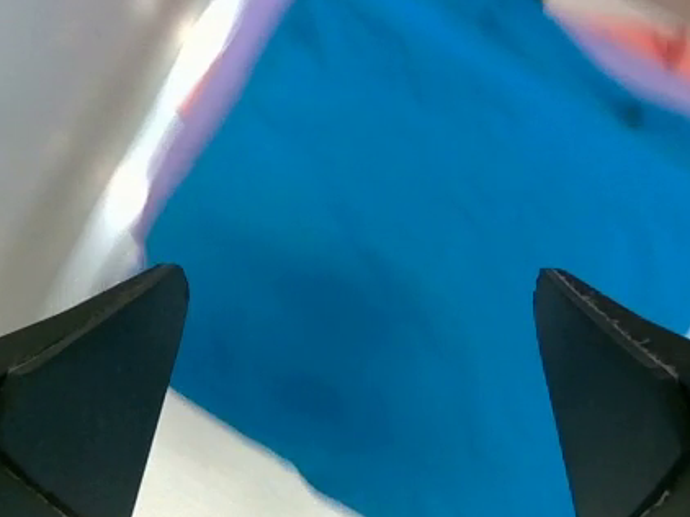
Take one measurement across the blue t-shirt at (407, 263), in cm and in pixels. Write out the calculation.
Real size ≈ 26.3 cm
Edge pixels: (292, 463), (552, 16)
Apparent size = √((552 − 292)² + (463 − 16)²) = 517 px
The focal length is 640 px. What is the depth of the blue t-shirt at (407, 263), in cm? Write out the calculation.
Distance from the camera = focal length × real size ÷ apparent size = 640 × 26.3 ÷ 517 = 32.6 cm
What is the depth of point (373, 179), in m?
0.32
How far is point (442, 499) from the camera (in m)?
0.32
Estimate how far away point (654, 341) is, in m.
0.10
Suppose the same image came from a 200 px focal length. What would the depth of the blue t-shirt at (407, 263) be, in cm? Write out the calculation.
Distance from the camera = focal length × real size ÷ apparent size = 200 × 26.3 ÷ 517 = 10.2 cm
